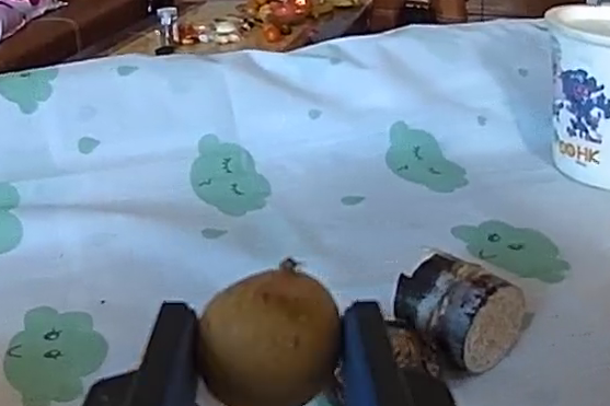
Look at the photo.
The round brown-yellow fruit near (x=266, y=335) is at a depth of eleven centimetres.
